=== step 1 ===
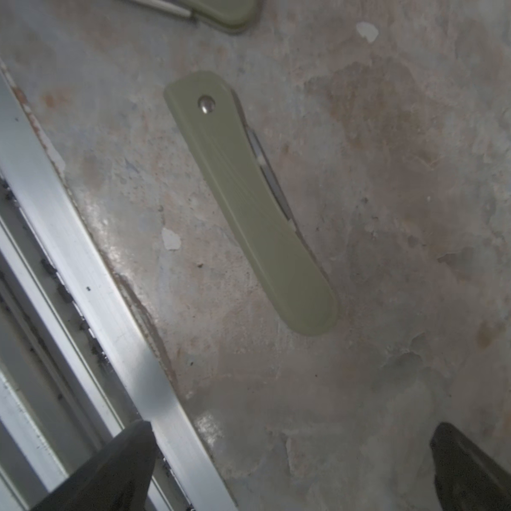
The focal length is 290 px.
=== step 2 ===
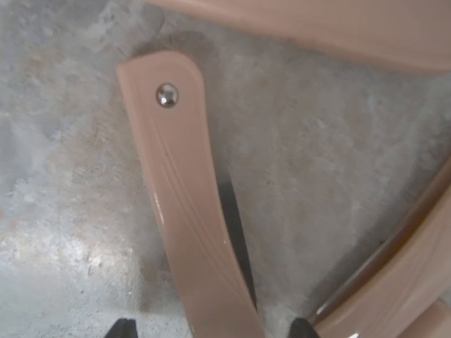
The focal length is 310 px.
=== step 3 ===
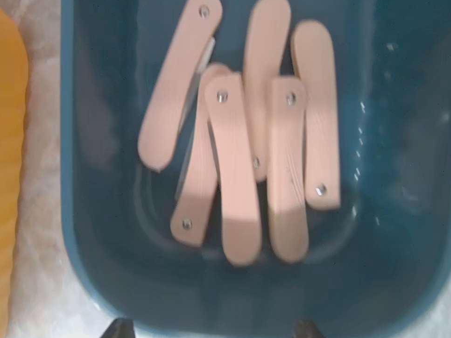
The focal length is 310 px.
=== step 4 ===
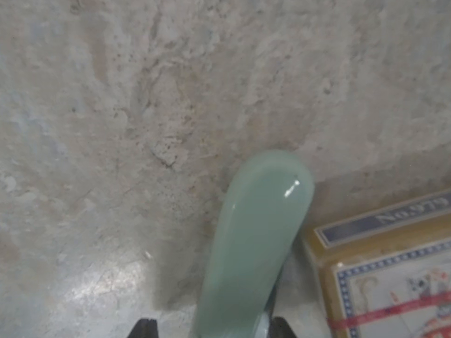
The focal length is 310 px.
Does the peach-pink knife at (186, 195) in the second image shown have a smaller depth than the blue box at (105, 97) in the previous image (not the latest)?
yes
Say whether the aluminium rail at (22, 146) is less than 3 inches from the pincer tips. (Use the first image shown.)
no
